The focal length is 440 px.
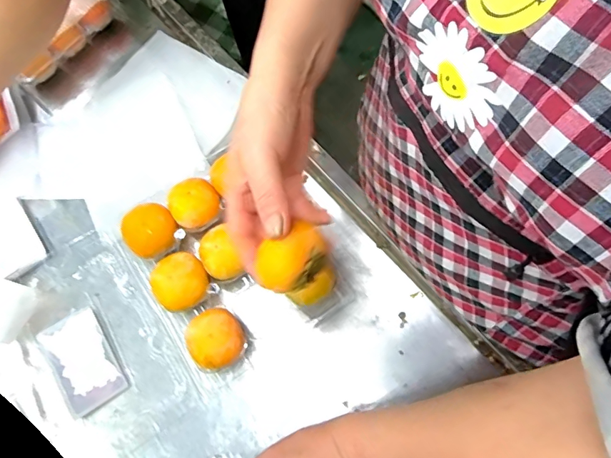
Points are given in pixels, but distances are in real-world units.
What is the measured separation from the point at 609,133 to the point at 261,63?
0.24 metres

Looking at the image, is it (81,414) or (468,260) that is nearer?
(468,260)

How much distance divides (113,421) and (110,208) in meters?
0.23

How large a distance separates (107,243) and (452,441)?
40.7 cm

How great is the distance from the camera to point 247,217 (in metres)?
0.34

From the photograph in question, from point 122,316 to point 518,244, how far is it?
1.293 ft

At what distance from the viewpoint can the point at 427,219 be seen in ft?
1.13

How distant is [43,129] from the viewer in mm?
581

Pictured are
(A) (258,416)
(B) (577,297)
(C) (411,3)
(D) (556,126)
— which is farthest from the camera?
(A) (258,416)

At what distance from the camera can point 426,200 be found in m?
0.33

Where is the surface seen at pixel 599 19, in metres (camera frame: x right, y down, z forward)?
(0.091, -0.065, 0.137)

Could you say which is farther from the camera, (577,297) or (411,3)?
(577,297)

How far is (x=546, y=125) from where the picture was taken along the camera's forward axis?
162mm

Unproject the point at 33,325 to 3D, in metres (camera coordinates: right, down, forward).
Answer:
(-0.302, 0.107, 0.494)

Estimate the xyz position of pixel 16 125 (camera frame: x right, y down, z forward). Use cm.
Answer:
(-36.5, -13.0, 56.1)

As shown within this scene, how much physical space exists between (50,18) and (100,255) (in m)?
0.25

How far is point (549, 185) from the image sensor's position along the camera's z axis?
0.17 m

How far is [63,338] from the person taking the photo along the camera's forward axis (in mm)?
466

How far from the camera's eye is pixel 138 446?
429 mm

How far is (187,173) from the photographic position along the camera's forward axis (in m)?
0.50

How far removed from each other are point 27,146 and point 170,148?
18.9 centimetres

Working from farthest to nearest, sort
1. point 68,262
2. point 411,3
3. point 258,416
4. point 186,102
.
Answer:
point 186,102, point 68,262, point 258,416, point 411,3

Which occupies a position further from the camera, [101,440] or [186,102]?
[186,102]
